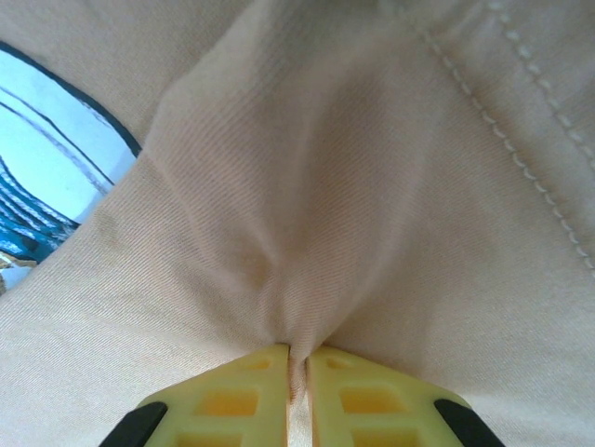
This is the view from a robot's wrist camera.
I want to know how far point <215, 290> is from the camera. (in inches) around 3.1 in
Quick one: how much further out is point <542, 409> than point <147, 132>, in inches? around 0.9 in
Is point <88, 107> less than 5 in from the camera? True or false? true
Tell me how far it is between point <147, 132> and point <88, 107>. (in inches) around 0.4 in
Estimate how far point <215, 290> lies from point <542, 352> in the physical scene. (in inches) around 2.8 in
